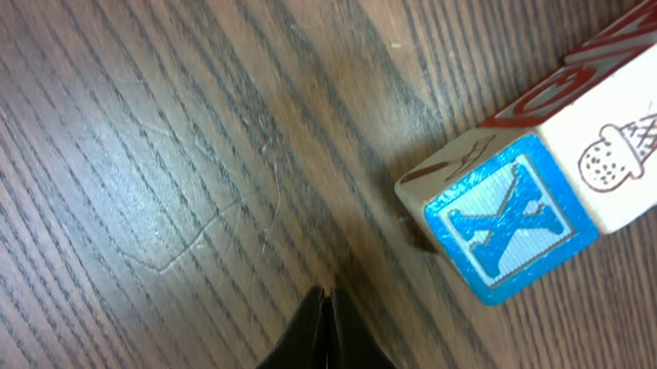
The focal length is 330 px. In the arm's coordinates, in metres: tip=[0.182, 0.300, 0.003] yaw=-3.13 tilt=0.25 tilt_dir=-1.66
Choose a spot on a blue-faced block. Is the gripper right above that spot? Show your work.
Blue-faced block: pixel (511, 226)
Going straight down, the gripper lands at: (324, 283)
Gap right in the picture ≈ 0.041 m
Gap up in the picture ≈ 0.030 m
Picture right, in the arm's axes = (cos(yaw), sin(yaw)) = (cos(-3.13), sin(-3.13)) = (-1.000, -0.012)
Picture up, in the arm's axes = (-sin(yaw), cos(yaw)) = (0.012, -1.000)
Move = gap right · picture right + gap up · picture up = 0.041 · (-1.000, -0.012) + 0.030 · (0.012, -1.000) = (-0.041, -0.030) m
Goal = tip + move = (0.182, 0.300) + (-0.041, -0.030) = (0.141, 0.270) m
Length of the move = √((-0.041)² + (-0.030)²) = 0.051 m
Lined up (within 0.02 m)? 0.051 ≥ 0.02, so no
